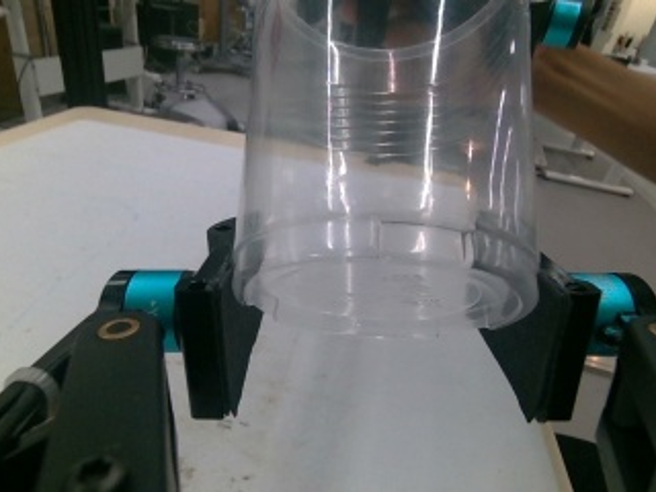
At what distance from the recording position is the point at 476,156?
0.081 meters

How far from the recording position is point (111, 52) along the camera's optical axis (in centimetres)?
225.3

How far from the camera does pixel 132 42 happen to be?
2.448 metres

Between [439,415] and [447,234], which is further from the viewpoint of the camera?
[439,415]

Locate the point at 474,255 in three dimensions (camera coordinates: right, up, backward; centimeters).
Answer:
(2.5, -0.2, -7.6)

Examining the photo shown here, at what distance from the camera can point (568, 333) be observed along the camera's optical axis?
7.9 cm

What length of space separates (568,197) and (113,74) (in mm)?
2819

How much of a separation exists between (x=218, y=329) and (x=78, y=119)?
0.596m

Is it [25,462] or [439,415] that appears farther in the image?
[439,415]

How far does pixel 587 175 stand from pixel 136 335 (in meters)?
3.701

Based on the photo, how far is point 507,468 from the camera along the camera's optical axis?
0.720ft

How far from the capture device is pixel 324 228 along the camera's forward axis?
0.080 metres

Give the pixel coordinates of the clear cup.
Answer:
(388, 162)

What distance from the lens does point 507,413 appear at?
9.87 inches

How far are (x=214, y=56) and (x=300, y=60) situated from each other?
4243 millimetres

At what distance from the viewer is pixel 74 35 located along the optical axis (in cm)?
115.2

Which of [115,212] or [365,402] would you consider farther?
[115,212]

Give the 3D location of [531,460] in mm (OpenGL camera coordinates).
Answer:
(104, -109, -226)
